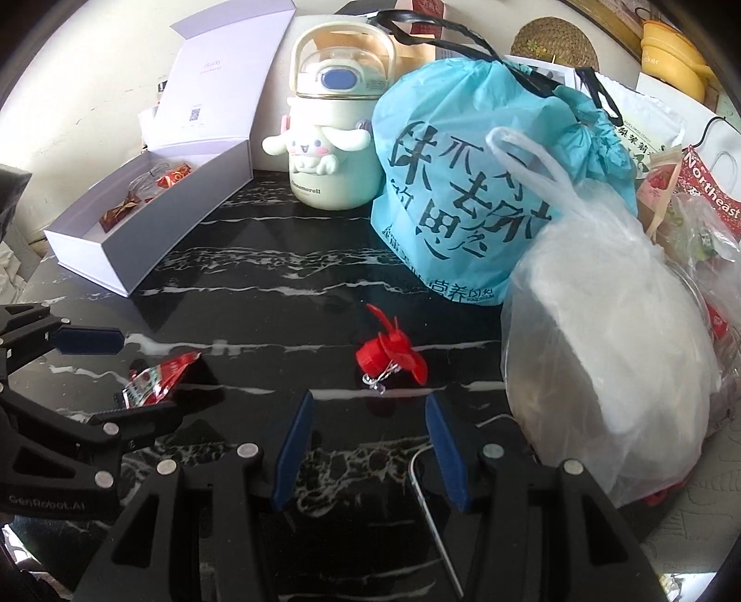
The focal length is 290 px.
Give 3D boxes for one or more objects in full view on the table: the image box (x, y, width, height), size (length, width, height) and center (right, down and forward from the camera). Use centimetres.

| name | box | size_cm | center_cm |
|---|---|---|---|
| red plastic toy | [356, 304, 71, 89] | [4.5, 2.6, 2.8] | [0.7, 3.4, 15.5] |

